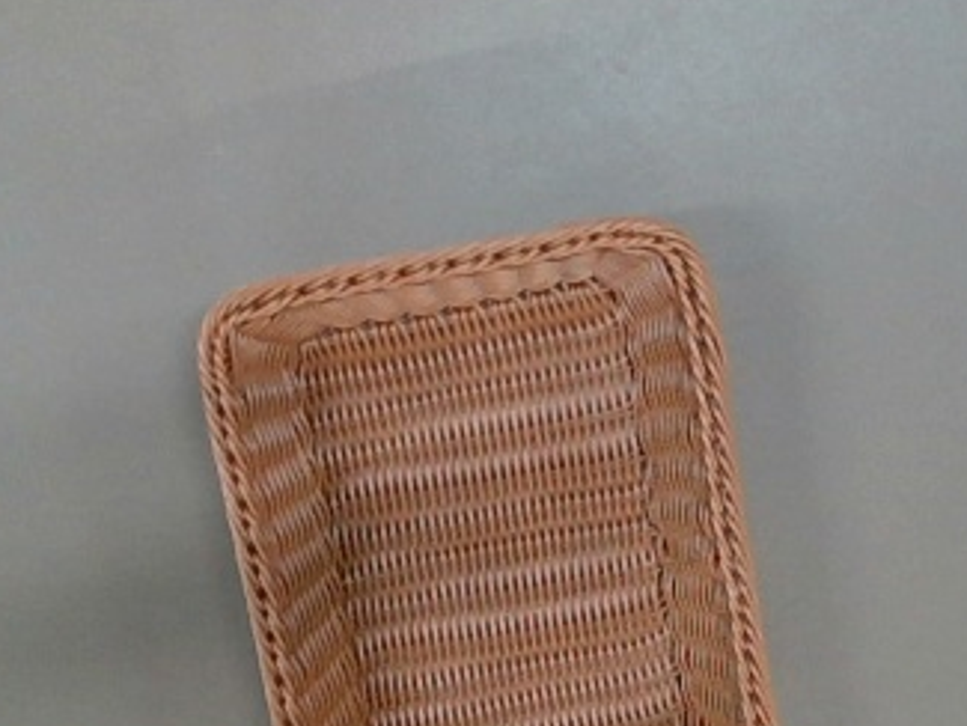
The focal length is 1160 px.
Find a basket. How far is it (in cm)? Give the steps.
Position in the image: (474, 456)
Edge pixels: (255, 624), (745, 539)
Size in pixels = sqrt((745 - 255)^2 + (624 - 539)^2) = 497 px
Physical size: about 24.2 cm
Distance = focal length * physical size / size in pixels = 1160 * 24.2 / 497 = 56.5 cm
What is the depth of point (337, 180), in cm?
58.8
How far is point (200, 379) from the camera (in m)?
0.602
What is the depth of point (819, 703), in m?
0.623
